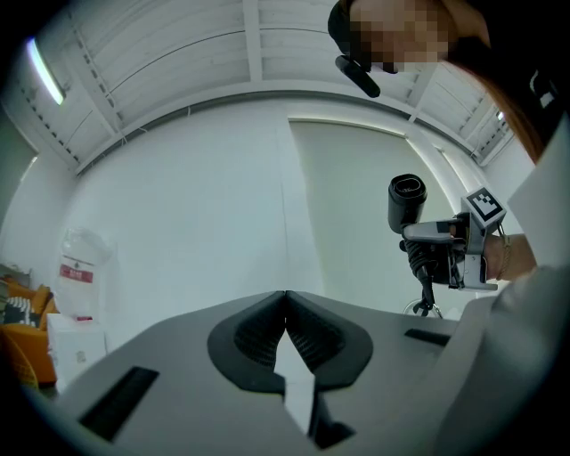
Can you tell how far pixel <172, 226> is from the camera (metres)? Seen from the camera, pixel <172, 226> lies at a depth of 0.51 m.
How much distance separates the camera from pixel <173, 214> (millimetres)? Seen from the camera, pixel <173, 214> lies at a depth of 535 mm.
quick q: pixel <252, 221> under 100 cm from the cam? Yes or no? yes
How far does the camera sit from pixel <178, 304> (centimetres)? Looking through the camera, pixel <178, 304> is about 38 cm away.
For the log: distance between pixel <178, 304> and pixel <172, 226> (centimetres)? Taking depth into account, pixel <178, 304> and pixel <172, 226> are 34 cm apart.
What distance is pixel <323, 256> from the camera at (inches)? Measured from the camera, pixel <323, 256> is 24 in away.
